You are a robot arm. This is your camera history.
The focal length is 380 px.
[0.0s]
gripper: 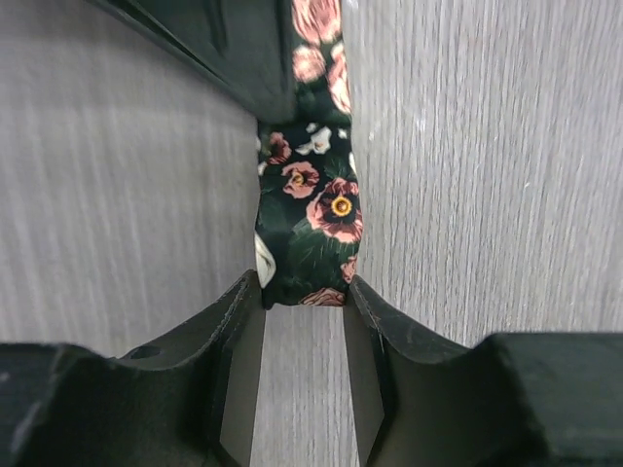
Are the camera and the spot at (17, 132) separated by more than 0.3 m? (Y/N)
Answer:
N
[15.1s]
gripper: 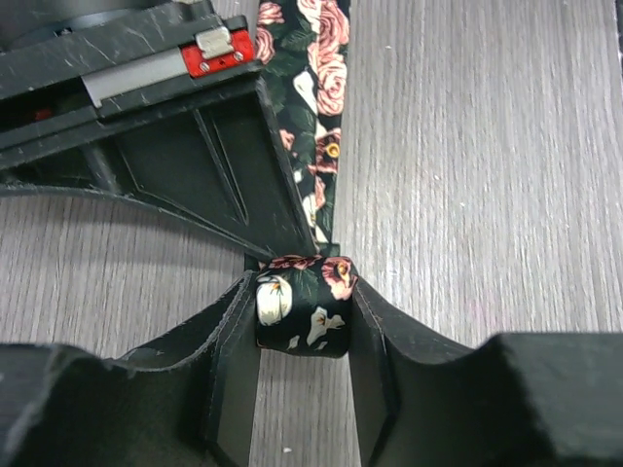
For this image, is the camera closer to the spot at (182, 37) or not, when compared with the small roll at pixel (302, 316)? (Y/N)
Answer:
Y
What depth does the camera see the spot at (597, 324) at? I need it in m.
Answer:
0.182
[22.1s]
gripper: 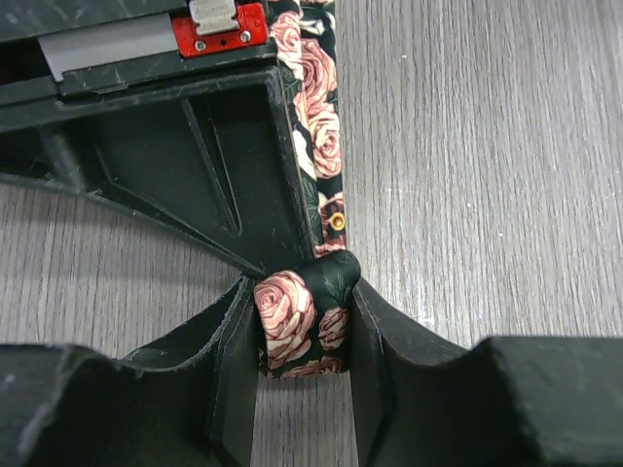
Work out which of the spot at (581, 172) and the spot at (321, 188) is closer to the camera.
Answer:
spot at (321, 188)
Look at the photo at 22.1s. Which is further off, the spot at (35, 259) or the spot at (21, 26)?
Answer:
spot at (35, 259)
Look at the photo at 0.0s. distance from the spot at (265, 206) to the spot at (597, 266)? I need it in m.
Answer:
0.167
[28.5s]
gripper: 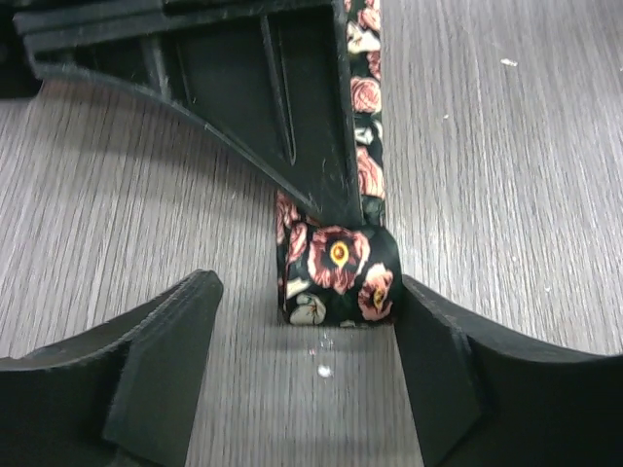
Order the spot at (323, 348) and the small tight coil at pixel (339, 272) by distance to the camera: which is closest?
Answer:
small tight coil at pixel (339, 272)
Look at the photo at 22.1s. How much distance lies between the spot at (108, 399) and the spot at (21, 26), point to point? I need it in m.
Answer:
0.078
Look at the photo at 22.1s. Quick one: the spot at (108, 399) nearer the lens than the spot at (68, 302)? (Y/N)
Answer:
Y
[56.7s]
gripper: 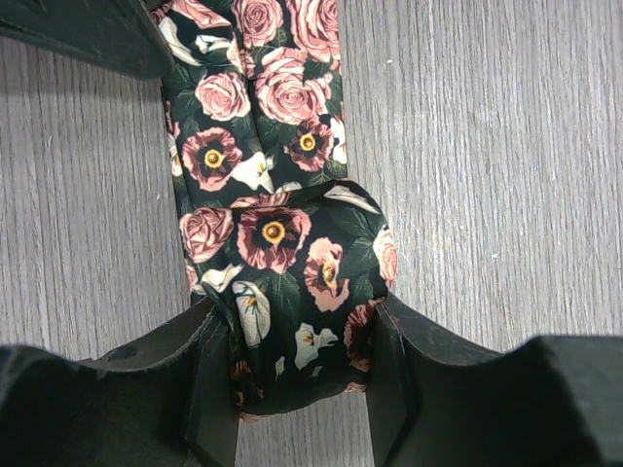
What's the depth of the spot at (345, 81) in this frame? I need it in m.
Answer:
0.157
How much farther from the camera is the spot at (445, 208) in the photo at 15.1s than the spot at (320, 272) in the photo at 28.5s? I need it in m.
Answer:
0.060
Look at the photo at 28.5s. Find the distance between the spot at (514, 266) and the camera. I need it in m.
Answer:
0.165
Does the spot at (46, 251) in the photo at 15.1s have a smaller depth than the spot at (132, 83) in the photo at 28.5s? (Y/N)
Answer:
N
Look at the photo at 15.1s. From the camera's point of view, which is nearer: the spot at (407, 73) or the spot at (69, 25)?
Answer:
spot at (69, 25)
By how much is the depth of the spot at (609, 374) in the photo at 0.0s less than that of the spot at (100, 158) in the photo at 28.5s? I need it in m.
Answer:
0.134
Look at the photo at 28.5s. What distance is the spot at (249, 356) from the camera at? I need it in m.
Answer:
0.145
